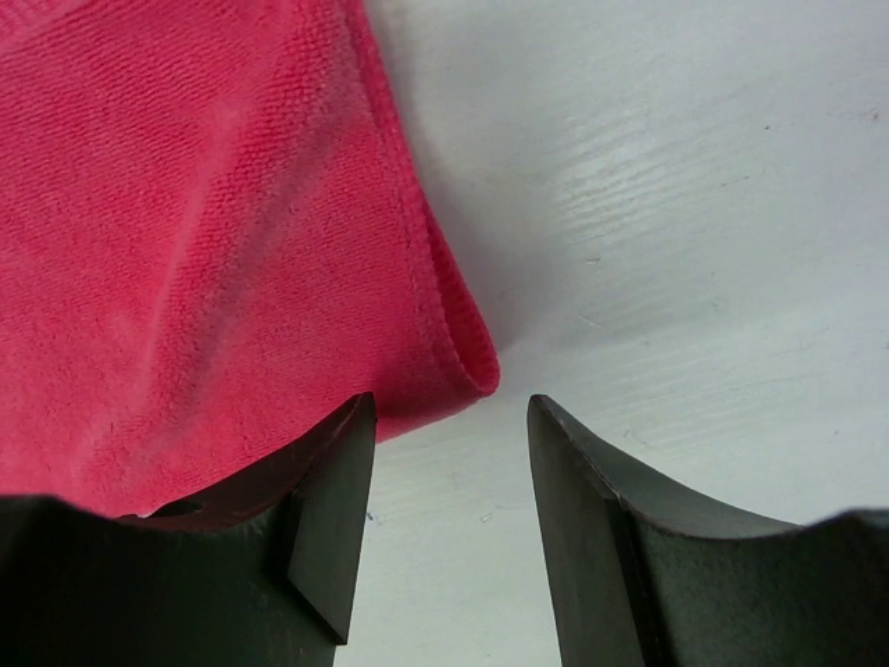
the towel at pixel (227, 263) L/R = Left.
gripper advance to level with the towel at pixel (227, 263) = 2.7 centimetres.
